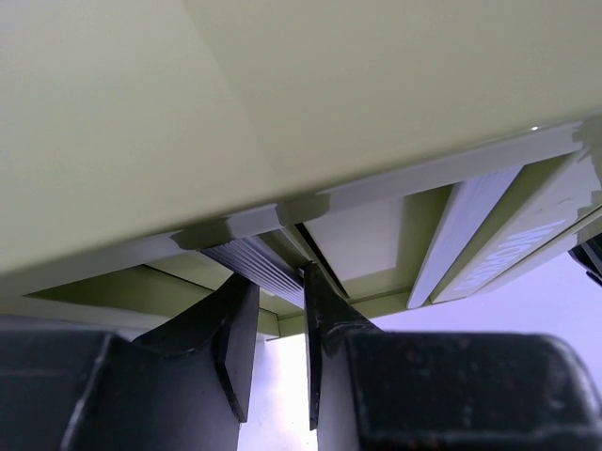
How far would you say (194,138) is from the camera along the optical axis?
0.074 m

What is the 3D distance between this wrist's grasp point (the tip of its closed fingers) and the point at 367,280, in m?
0.120

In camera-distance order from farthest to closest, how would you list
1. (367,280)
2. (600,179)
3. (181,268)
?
(367,280), (181,268), (600,179)

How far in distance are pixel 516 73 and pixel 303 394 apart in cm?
6.3

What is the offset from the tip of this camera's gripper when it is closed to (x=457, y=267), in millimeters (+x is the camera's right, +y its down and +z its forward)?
(85, 2, 28)

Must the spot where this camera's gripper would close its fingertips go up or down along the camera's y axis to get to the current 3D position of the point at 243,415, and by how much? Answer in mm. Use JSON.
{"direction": "down", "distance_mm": 17}

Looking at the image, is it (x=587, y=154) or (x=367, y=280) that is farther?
(x=367, y=280)

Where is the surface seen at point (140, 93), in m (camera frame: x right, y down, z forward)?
(-0.034, -0.030, 0.080)

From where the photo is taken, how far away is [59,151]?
0.082 metres

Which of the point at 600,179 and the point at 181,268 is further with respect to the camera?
the point at 181,268

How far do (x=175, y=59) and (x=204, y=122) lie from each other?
0.061 feet

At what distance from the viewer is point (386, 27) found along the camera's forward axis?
7.1cm

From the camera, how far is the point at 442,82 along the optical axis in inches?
2.56

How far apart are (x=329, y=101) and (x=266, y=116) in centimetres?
1.2

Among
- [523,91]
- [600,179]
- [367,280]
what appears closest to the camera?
[523,91]

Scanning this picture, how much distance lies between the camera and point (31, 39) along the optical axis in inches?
3.70

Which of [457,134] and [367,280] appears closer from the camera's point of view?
[457,134]

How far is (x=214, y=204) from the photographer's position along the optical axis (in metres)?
0.069

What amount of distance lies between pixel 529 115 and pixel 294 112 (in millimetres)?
40

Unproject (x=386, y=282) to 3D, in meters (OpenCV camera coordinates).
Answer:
(0.067, 0.039, 0.269)

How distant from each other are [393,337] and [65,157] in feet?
0.263

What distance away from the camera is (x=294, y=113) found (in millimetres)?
70

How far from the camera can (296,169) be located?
0.066 m

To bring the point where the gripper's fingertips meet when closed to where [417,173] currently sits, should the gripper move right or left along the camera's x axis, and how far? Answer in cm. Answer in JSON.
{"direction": "right", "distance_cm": 2.8}

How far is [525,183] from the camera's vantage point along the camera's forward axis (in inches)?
3.56

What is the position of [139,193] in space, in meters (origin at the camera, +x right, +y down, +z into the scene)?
(-0.031, -0.007, 0.073)

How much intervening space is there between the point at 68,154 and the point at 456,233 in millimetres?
113
